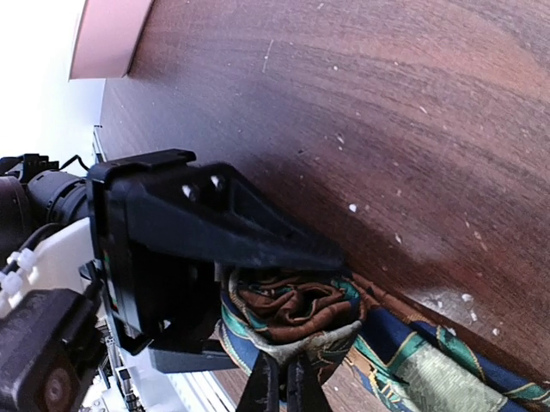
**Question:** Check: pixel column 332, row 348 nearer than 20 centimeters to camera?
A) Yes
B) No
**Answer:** A

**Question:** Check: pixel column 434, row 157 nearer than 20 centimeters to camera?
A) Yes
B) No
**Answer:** A

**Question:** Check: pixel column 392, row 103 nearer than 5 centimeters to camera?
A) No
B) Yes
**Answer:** A

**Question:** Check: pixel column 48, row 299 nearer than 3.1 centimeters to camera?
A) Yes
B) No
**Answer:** B

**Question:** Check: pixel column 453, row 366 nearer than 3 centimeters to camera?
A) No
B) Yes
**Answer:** A

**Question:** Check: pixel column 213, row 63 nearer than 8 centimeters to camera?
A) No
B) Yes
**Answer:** A

